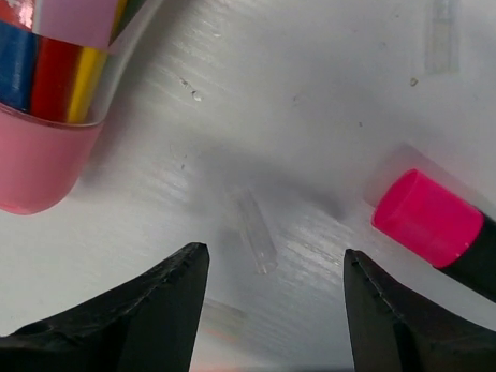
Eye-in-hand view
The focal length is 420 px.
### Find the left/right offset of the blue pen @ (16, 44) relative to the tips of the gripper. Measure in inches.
left 2.4 inches

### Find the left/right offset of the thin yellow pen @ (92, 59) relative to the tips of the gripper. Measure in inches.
left 1.8 inches

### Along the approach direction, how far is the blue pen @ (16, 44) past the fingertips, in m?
0.013 meters

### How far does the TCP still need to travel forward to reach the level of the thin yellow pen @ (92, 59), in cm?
1.9 centimeters

